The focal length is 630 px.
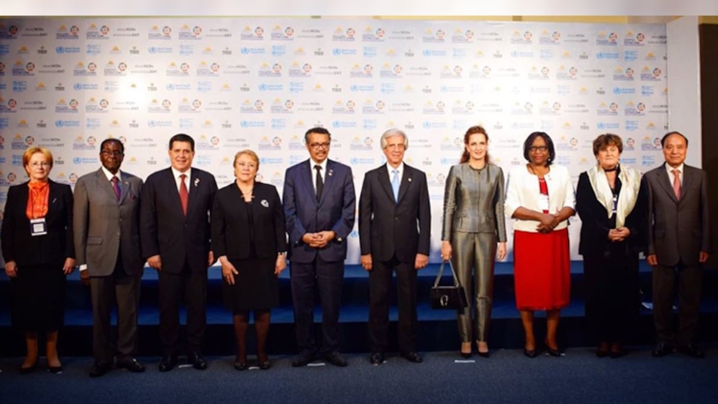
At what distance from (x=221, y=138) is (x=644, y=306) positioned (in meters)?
4.31

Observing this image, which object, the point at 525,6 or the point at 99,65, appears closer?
the point at 525,6

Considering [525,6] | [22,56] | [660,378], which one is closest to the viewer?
[525,6]

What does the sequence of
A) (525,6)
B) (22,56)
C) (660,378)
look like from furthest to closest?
(22,56) > (660,378) > (525,6)

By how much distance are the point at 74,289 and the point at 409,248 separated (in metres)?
2.98

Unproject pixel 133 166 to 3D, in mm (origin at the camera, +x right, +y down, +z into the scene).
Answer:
(-2331, -370, 6477)

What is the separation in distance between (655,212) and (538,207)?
907 mm

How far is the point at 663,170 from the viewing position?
465cm

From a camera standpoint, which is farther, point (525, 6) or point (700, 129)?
point (700, 129)

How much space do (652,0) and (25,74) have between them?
5.95 meters

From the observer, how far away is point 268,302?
433cm

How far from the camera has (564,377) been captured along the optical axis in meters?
4.12

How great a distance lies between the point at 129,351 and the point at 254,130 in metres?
2.82

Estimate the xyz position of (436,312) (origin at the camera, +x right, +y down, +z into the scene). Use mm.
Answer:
(639, 907, 5152)

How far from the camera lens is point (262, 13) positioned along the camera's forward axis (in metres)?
2.67

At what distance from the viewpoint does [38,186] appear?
431 cm

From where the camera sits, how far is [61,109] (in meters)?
6.41

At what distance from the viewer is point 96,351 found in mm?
4277

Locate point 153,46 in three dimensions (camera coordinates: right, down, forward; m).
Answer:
(-2.11, -1.60, 6.45)

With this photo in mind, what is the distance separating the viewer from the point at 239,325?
437 cm

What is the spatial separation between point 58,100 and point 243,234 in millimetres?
3368

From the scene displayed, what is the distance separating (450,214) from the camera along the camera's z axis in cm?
460
